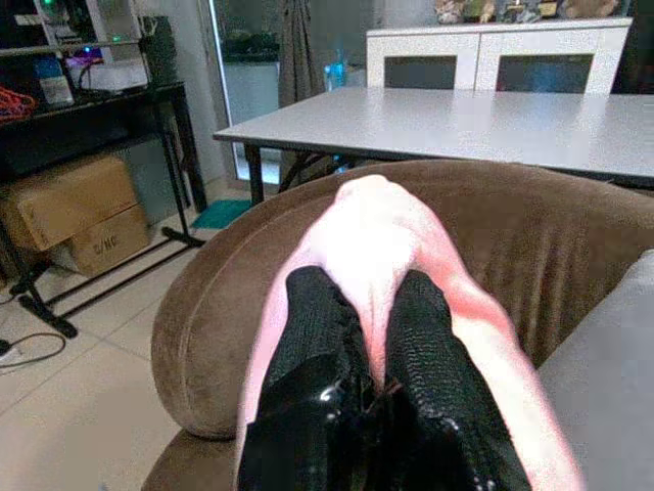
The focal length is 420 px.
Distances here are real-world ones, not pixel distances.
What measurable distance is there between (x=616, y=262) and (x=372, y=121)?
61.1cm

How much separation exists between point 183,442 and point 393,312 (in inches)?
27.97

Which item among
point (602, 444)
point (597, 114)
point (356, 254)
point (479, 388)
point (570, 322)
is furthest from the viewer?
point (597, 114)

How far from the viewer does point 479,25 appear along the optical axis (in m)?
1.218

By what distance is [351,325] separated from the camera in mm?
68

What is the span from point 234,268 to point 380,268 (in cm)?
56.2

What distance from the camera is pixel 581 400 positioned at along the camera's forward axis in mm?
383

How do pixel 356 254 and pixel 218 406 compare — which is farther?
pixel 218 406

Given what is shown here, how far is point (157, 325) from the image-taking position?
1.991ft

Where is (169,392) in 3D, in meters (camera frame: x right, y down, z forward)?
(-0.232, 0.216, 0.600)

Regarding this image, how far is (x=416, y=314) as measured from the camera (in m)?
0.069

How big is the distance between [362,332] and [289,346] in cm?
1.2

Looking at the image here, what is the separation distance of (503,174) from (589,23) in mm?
790

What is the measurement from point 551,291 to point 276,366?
1.914 feet

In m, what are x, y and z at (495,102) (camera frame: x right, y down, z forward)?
(0.431, -0.364, 1.085)

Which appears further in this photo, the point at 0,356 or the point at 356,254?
the point at 0,356

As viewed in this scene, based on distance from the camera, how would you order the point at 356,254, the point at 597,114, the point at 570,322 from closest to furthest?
the point at 356,254 < the point at 570,322 < the point at 597,114

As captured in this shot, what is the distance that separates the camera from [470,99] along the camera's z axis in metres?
1.134

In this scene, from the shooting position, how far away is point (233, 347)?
1.993ft

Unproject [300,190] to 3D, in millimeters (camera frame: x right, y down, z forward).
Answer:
(-48, -87, 706)

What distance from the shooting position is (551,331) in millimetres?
559

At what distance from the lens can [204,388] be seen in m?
0.598

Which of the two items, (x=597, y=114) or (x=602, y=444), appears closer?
(x=602, y=444)
